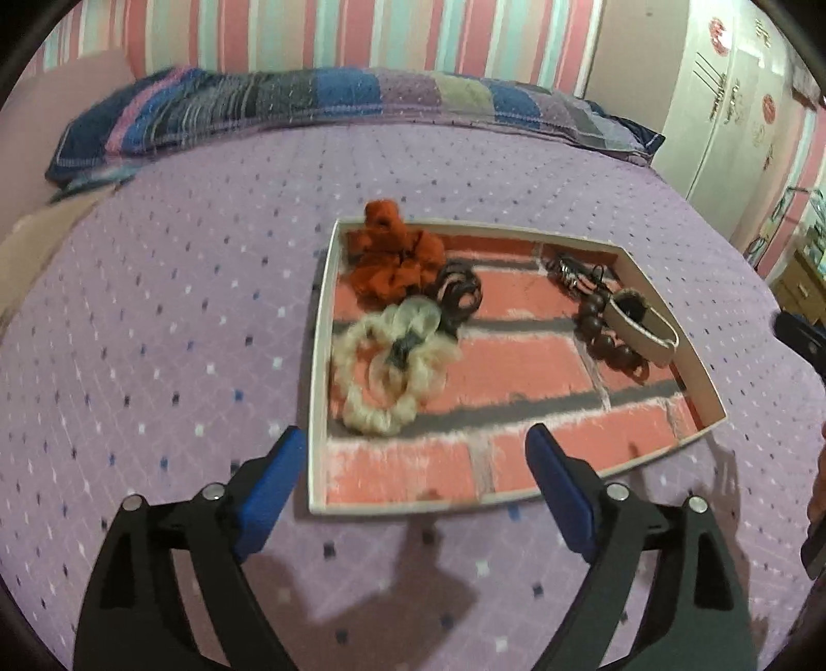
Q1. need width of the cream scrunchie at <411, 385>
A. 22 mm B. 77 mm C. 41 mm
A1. B

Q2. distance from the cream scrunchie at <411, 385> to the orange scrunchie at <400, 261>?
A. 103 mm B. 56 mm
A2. A

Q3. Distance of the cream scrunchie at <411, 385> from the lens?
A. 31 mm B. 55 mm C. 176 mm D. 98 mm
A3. C

